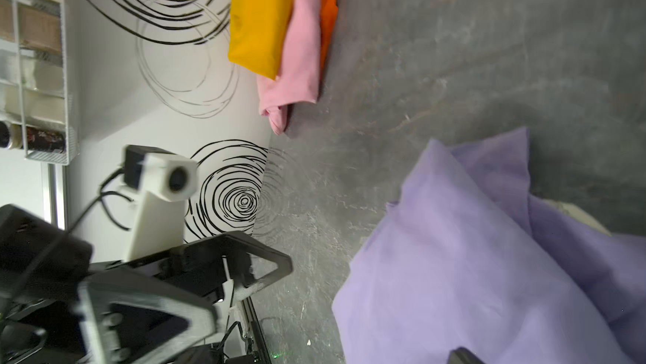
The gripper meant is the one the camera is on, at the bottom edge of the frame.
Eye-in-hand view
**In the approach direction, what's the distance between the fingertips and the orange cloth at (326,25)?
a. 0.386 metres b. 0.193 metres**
a. 0.386 metres

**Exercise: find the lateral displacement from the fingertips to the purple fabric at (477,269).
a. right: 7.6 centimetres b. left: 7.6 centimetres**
a. right: 7.6 centimetres

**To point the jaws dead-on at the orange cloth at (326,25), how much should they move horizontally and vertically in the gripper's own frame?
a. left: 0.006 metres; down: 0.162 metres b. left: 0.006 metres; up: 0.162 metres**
b. left: 0.006 metres; up: 0.162 metres

